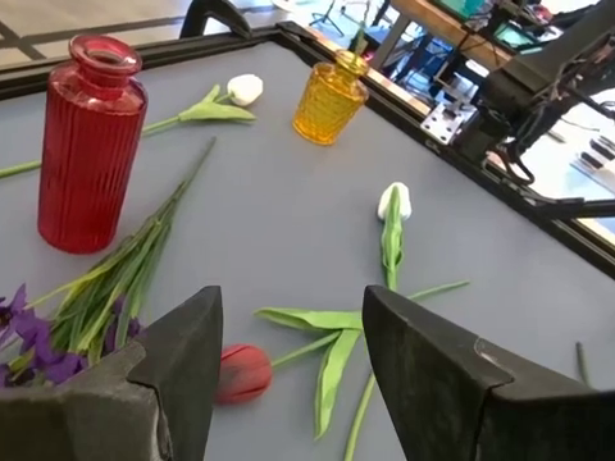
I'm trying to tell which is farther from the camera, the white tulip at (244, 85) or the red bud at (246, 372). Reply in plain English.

Ranking the white tulip at (244, 85) and the red bud at (246, 372) by depth, the farther comes out as the white tulip.

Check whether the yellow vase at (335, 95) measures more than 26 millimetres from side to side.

Yes.

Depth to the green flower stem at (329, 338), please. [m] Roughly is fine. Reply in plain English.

The depth of the green flower stem at (329, 338) is 0.31 metres.

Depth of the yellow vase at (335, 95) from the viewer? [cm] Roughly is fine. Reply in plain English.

In this image, the depth of the yellow vase at (335, 95) is roughly 47 centimetres.

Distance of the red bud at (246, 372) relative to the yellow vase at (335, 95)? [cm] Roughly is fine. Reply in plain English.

Between the yellow vase at (335, 95) and the red bud at (246, 372), the distance is 34 centimetres.

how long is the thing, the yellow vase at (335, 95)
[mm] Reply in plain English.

In the real world, the longest dimension of the yellow vase at (335, 95) is about 109 millimetres.

